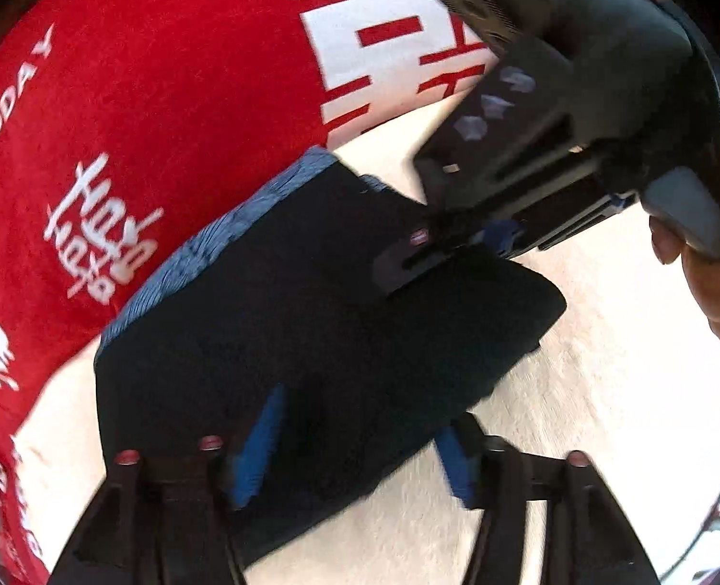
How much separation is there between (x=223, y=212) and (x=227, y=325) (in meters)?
0.186

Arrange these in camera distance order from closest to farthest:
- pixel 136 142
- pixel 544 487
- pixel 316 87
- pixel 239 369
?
pixel 544 487, pixel 239 369, pixel 136 142, pixel 316 87

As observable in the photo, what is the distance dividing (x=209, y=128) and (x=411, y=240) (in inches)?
9.24

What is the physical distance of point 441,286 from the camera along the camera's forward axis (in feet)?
0.408

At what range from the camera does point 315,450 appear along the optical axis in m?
0.109

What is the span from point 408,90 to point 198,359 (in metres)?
0.346

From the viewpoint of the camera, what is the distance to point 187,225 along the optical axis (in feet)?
0.896

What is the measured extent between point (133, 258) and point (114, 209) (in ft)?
0.210

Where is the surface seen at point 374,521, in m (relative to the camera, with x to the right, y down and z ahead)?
(0.010, 0.147, 0.149)

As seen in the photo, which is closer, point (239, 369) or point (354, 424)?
point (354, 424)

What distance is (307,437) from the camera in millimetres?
113

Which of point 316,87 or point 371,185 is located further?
point 316,87

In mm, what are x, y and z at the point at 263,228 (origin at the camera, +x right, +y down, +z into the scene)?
(-60, -40, 174)

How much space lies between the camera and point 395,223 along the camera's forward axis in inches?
6.03

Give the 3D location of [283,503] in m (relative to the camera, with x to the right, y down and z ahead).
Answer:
(-0.032, 0.089, 0.099)

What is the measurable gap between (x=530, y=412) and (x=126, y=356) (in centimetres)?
28.0

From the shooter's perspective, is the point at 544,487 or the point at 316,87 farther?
the point at 316,87

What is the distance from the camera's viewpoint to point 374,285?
0.452 ft

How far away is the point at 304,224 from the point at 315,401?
99 mm

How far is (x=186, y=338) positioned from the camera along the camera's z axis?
6.09 inches

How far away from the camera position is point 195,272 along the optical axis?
17.7cm

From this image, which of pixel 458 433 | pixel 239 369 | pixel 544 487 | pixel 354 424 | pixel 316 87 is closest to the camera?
pixel 544 487

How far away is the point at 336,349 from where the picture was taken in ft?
0.425
